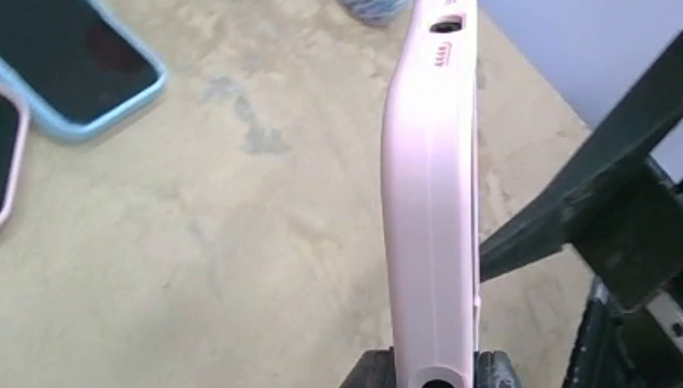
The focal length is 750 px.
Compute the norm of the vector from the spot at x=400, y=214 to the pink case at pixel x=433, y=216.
0.2 inches
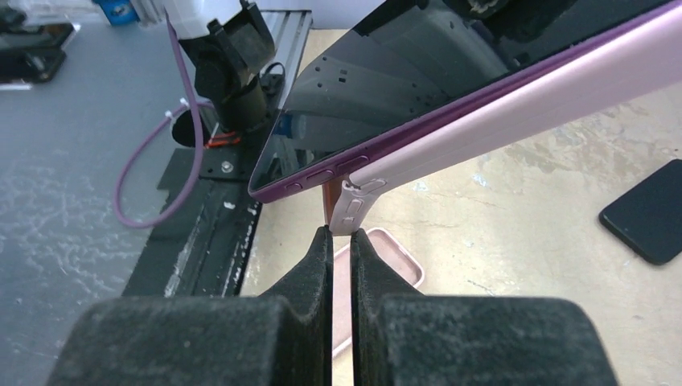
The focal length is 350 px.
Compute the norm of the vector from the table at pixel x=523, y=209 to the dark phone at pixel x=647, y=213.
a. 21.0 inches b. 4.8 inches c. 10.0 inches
b.
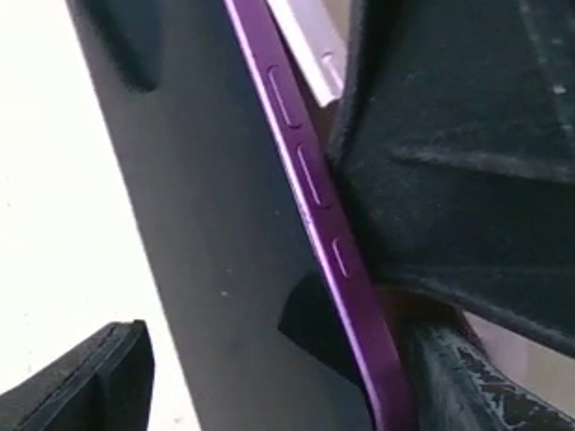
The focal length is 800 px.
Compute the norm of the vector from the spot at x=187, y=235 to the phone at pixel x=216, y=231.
0.6 inches
